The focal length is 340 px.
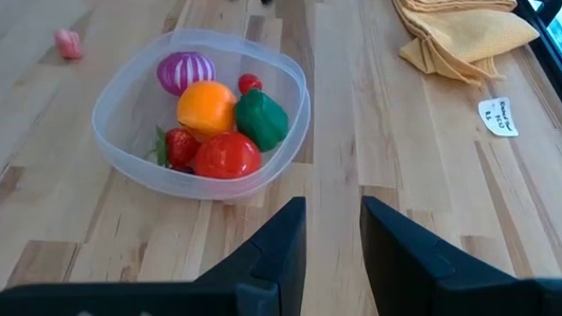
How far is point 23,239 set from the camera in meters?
0.273

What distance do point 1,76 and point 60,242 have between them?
0.672 ft

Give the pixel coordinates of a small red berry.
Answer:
(248, 84)

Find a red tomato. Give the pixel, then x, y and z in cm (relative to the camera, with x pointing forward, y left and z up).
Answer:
(226, 155), at (27.9, 4.3, 0.2)

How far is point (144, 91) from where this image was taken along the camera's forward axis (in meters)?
0.364

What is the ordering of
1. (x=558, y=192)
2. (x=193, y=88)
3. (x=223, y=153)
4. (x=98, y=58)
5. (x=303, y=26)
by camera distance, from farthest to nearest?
(x=303, y=26)
(x=98, y=58)
(x=558, y=192)
(x=193, y=88)
(x=223, y=153)

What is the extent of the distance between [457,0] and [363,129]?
301 mm

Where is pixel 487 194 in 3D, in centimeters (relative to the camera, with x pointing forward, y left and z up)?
(32.5, -20.4, -3.7)

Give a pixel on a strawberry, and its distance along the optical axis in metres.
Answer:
(179, 146), 0.299 metres

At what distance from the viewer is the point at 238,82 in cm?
35.6

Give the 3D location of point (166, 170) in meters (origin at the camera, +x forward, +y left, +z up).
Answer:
(0.276, 0.089, -0.010)

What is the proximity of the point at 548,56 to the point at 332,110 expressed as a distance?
0.333 m

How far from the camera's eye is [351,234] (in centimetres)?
29.3

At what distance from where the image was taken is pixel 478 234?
0.301m

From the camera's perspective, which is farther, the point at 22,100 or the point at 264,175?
the point at 22,100

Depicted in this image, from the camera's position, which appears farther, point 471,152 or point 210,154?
point 471,152

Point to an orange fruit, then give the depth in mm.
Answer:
(206,108), 294 mm

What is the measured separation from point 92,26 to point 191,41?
0.118 metres

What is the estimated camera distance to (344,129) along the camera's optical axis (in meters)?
0.358

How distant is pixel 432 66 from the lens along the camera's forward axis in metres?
0.413

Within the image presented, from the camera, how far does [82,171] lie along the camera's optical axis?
0.308 m
